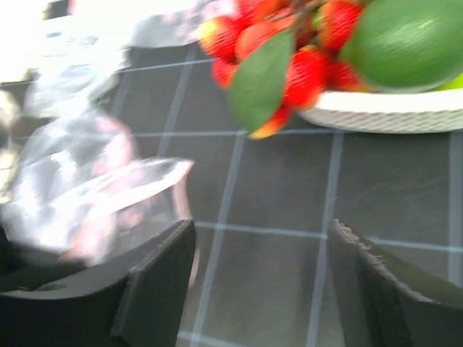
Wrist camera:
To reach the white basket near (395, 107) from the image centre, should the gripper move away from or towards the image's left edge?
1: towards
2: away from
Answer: 2
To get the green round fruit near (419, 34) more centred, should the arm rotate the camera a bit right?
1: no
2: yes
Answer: 2
